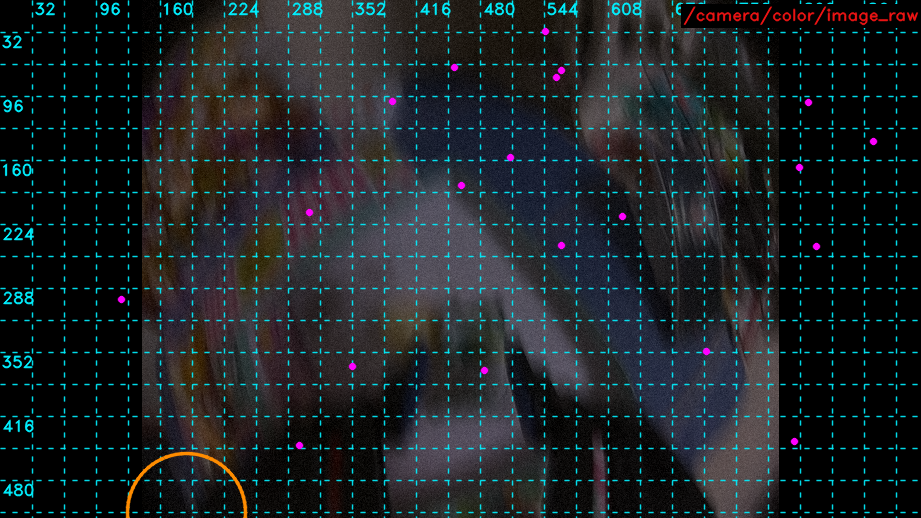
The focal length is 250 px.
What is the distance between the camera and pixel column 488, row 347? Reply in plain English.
Pixel column 488, row 347 appears at a camera distance of 146 mm.
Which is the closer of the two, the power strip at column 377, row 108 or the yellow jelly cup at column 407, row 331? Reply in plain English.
Comparing the power strip at column 377, row 108 and the yellow jelly cup at column 407, row 331, the smaller distance from the camera belongs to the yellow jelly cup.
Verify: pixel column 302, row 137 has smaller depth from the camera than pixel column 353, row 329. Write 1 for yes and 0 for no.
0
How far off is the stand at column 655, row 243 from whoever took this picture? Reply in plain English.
The estimated depth of the stand at column 655, row 243 from the camera is 175 mm.
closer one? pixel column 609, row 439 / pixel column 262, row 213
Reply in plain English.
For pixel column 609, row 439 versus pixel column 262, row 213, closer to the camera is pixel column 609, row 439.
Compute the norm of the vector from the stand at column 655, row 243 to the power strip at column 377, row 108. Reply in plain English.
The actual distance between the stand at column 655, row 243 and the power strip at column 377, row 108 is close to 346 mm.
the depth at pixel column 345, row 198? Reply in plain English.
The range from the camera to pixel column 345, row 198 is 241 mm.
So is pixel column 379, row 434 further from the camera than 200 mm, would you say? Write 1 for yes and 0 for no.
0
